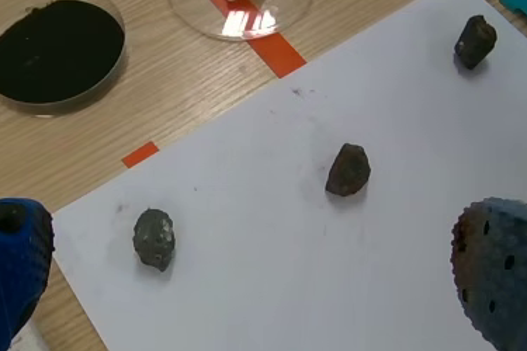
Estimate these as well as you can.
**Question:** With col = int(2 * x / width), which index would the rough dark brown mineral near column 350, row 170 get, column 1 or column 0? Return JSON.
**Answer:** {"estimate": "column 1"}

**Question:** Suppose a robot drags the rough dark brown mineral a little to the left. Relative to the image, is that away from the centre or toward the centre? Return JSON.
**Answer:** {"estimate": "toward the centre"}

